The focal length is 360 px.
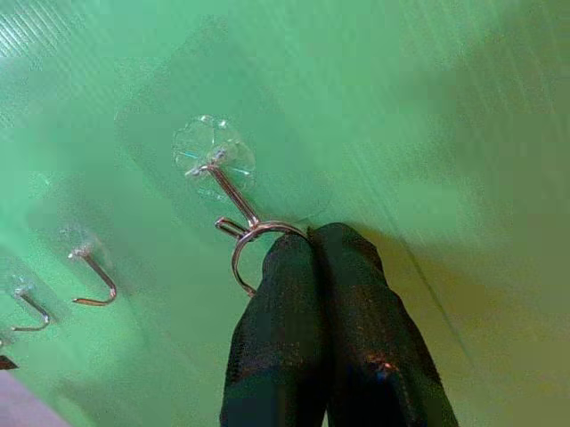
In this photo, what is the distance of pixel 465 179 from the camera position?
7.9 cm

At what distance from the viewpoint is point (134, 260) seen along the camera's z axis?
0.149m

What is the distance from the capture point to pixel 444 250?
0.091 metres

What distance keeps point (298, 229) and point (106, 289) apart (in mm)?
118

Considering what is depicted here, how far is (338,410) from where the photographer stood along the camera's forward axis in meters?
0.061

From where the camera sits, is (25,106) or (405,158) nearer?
(405,158)

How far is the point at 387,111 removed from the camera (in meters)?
0.077

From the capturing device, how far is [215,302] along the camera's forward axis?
142 millimetres

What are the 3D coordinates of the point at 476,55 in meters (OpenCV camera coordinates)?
(0.035, -0.028, 0.066)

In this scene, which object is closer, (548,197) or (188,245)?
(548,197)

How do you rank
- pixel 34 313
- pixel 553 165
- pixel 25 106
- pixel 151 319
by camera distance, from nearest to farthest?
pixel 553 165 < pixel 25 106 < pixel 151 319 < pixel 34 313

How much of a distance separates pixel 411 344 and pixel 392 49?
0.055 metres

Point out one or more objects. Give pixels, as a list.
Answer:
- metal key ring (253, 245)

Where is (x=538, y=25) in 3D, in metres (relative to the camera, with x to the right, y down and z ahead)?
(0.042, -0.031, 0.060)

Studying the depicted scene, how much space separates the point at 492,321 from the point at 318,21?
0.088 m

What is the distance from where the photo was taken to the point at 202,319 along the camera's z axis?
0.503ft

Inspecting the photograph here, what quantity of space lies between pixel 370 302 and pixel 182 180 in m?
0.071

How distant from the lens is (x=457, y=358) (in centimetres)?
11.0
